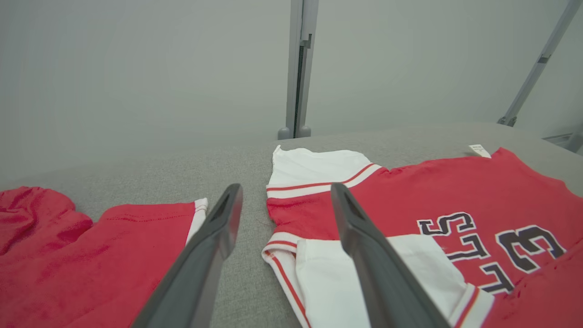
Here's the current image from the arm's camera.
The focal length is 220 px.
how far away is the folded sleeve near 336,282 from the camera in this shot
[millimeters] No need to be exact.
Approximately 167 mm.

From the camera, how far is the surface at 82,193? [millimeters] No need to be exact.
Approximately 256 mm.

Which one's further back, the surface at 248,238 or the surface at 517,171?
The surface at 517,171.

